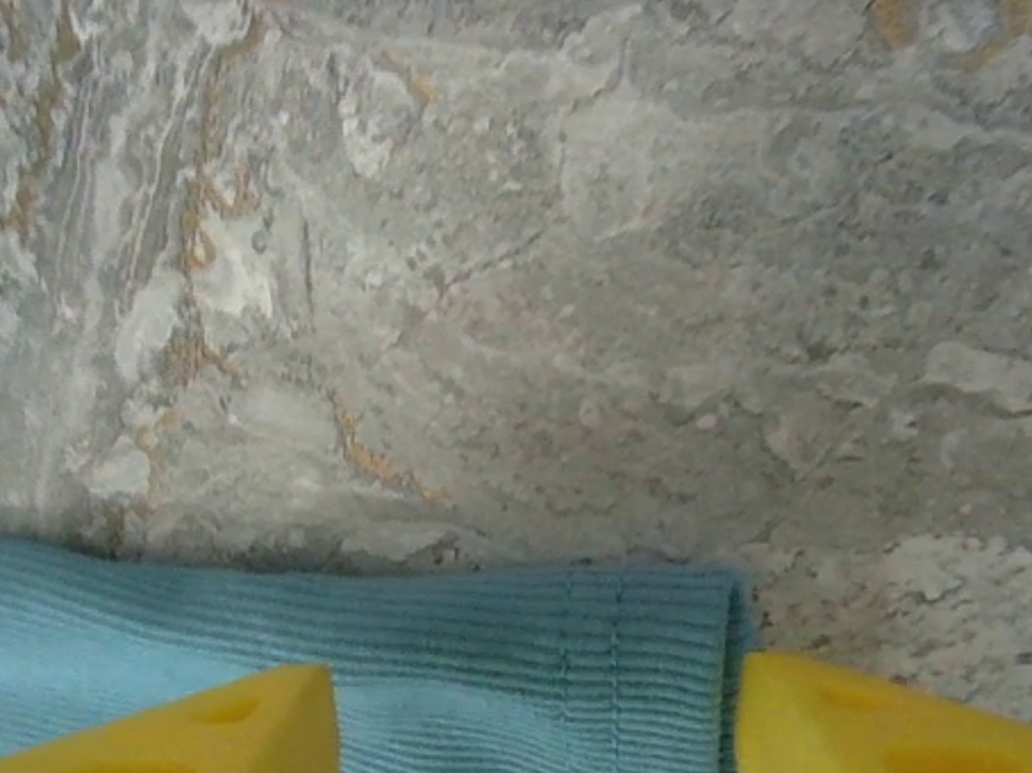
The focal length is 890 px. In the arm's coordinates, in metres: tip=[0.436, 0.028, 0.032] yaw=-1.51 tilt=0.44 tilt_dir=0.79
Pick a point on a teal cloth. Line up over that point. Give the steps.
Teal cloth: at (537, 715)
Spot straight below the gripper: (552, 677)
Gap right in the image ≈ -0.002 m
Gap up in the image ≈ -0.005 m
Image right, in the arm's axes = (cos(yaw), sin(yaw)) = (cos(-1.51), sin(-1.51)) = (0.061, -0.998)
Image up, in the arm's axes = (-sin(yaw), cos(yaw)) = (0.998, 0.061)
Move = gap right · image right + gap up · image up = -0.002 · (0.061, -0.998) + (-0.005) · (0.998, 0.061) = (-0.005, 0.002) m
Goal = tip + move = (0.436, 0.028) + (-0.005, 0.002) = (0.431, 0.030) m
Length of the move = √((-0.005)² + 0.002²) = 0.005 m
Already lined up (within 0.02 m)? 0.005 < 0.02, so yes
